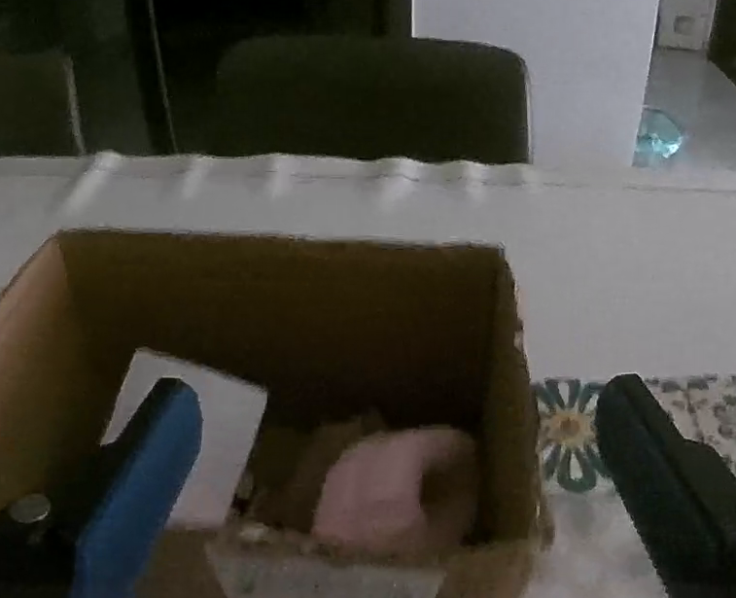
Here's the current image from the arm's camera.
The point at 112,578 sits 3.0 inches from the camera.
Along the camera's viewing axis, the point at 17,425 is 10.0 inches out.
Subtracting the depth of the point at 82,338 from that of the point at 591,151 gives 45.6 inches.
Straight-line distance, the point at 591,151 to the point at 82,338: 56.8 inches.
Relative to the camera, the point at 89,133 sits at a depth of 69.3 inches.
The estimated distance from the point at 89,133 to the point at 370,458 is 73.3 inches.
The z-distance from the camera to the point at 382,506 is 9.0 inches.
